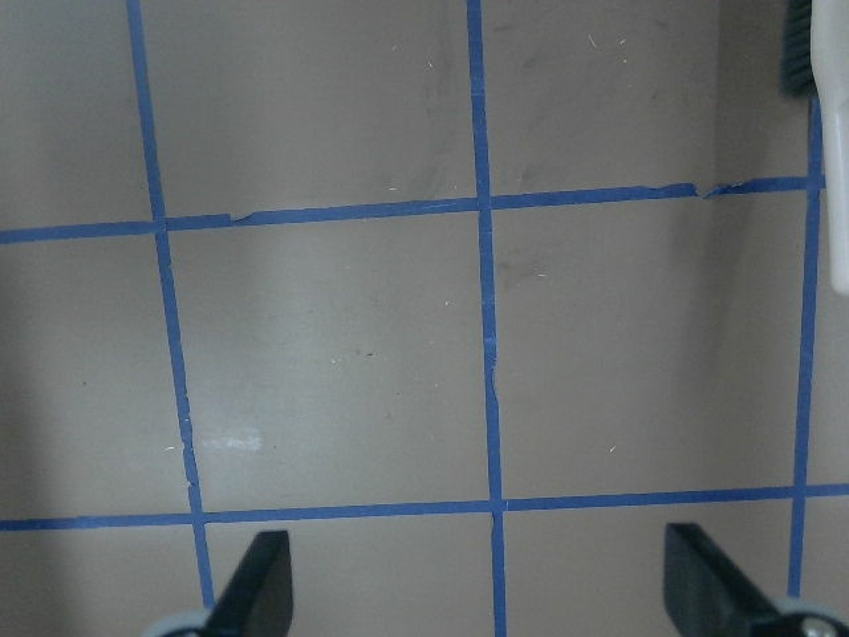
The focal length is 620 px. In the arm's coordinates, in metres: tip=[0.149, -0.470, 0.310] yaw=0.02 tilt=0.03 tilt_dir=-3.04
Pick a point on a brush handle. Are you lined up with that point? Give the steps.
Brush handle: at (824, 52)
Going straight down, the gripper lands at: (459, 352)
Gap right in the image ≈ 0.230 m
Gap up in the image ≈ 0.196 m
Image right, in the arm's axes = (cos(yaw), sin(yaw)) = (cos(0.02), sin(0.02)) = (1.000, 0.020)
Image up, in the arm's axes = (-sin(yaw), cos(yaw)) = (-0.020, 1.000)
Move = gap right · image right + gap up · image up = 0.230 · (1.000, 0.020) + 0.196 · (-0.020, 1.000) = (0.226, 0.201) m
New position = tip + move = (0.149, -0.470) + (0.226, 0.201) = (0.375, -0.269) m
Distance to move = √(0.226² + 0.201²) = 0.302 m
Lined up (within 0.02 m)? 0.302 ≥ 0.02, so no
